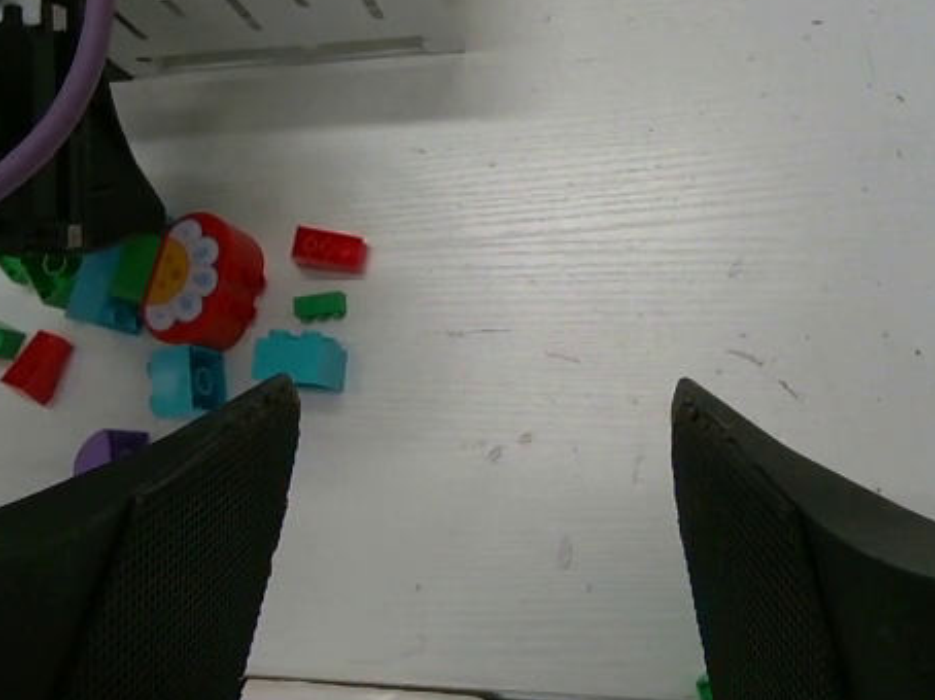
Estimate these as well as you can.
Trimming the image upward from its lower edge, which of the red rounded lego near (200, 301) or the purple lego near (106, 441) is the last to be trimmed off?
the red rounded lego
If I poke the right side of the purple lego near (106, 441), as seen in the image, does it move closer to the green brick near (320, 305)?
no
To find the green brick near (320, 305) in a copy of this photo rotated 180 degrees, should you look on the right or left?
right
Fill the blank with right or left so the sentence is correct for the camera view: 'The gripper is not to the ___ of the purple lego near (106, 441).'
left
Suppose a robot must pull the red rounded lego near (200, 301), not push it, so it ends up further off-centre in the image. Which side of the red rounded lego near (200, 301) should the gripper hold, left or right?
left
